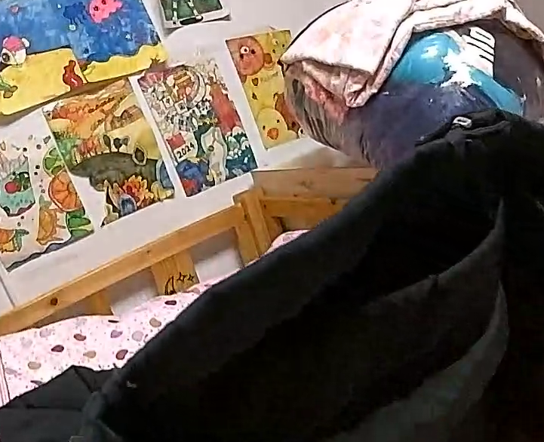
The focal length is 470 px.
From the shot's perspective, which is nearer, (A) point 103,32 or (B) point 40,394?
(B) point 40,394

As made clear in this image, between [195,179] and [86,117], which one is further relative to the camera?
[195,179]

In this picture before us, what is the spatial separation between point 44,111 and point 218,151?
0.509m

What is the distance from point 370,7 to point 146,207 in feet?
2.636

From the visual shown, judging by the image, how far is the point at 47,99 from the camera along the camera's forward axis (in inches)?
43.16

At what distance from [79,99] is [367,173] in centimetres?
74.9

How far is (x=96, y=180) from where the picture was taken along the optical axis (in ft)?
3.870

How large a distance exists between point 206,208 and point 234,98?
35.5cm

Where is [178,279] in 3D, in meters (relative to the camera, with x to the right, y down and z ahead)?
(-0.256, 0.160, 1.252)

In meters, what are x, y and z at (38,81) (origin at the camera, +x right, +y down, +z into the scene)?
(-0.575, -0.396, 1.082)

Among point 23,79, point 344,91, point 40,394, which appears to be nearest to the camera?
point 40,394

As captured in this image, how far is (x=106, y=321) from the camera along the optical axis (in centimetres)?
70.6

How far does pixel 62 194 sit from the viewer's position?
44.47 inches

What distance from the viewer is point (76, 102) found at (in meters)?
1.142

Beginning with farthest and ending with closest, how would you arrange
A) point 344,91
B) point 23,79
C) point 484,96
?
point 23,79
point 344,91
point 484,96

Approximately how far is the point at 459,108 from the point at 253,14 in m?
0.957

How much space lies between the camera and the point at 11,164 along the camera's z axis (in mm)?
1054

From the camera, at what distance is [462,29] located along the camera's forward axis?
2.366 ft

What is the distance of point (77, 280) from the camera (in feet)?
3.654

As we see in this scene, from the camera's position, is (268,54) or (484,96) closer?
(484,96)

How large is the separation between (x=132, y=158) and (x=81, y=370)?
0.834 meters

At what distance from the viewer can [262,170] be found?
1.345 meters

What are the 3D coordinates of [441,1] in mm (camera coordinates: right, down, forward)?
(317, -393, 720)
